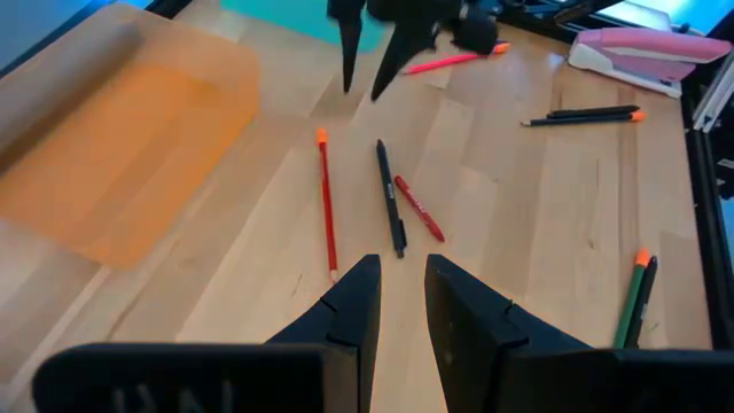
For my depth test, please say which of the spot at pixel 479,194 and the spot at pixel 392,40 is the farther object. The spot at pixel 479,194.
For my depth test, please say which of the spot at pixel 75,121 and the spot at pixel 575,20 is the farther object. The spot at pixel 575,20.
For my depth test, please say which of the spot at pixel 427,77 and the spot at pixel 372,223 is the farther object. The spot at pixel 427,77.
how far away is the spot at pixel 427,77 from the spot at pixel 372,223 24.0 centimeters.
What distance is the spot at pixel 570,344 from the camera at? 6.0 centimeters.
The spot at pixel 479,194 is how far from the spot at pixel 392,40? 18.9 centimeters.
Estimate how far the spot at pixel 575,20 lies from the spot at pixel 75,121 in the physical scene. 68.2 centimeters.
